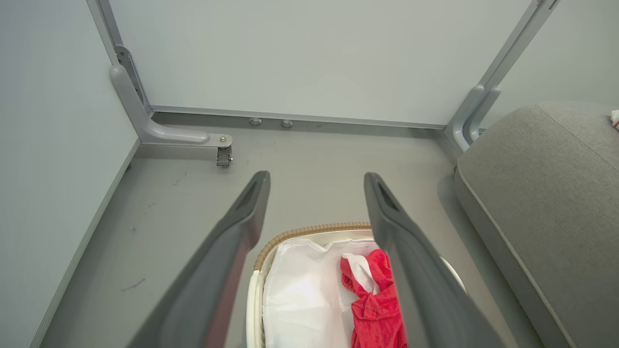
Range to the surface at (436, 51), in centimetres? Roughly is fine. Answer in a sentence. The distance from the camera to the surface at (436, 51) is 62 centimetres.
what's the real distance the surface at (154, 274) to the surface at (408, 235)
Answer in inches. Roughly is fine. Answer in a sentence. The surface at (154, 274) and the surface at (408, 235) are 20 inches apart.
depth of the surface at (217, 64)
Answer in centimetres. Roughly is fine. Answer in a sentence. Measured from the camera, the surface at (217, 64) is 57 centimetres away.
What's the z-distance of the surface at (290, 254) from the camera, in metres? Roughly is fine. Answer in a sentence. The surface at (290, 254) is at a depth of 0.38 metres.
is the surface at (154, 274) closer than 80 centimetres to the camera Yes.
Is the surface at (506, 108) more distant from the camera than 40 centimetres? Yes.
